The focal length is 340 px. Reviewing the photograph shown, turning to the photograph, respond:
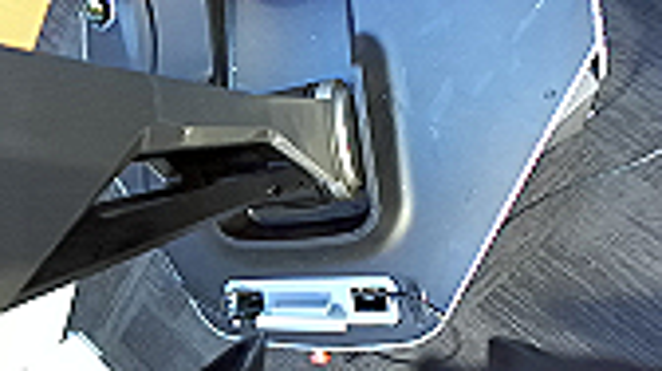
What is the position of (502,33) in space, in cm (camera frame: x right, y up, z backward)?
(18.2, 15.6, -34.5)

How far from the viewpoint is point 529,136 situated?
1.124ft

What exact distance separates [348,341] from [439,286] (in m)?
0.134

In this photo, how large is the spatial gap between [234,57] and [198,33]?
5.5 cm

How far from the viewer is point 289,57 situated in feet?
1.467

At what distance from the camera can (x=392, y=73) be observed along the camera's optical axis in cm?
38.2

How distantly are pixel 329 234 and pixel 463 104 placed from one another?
20.6cm

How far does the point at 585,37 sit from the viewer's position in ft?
1.050

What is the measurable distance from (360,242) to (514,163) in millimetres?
185

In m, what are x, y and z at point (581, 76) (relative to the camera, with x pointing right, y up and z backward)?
(0.244, 0.105, -0.321)

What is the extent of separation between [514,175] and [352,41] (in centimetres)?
22.9

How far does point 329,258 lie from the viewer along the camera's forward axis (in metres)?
0.425

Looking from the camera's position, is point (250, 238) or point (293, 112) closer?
point (293, 112)

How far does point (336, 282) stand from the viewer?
42.3 cm

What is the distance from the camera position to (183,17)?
0.468 m

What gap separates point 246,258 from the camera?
0.468 metres

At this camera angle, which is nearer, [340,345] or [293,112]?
[293,112]

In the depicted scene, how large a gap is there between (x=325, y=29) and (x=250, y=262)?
12.48 inches

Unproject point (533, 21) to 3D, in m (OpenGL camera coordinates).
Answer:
(0.208, 0.163, -0.335)

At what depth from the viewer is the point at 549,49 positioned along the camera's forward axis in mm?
331

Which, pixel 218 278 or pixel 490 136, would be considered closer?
pixel 490 136
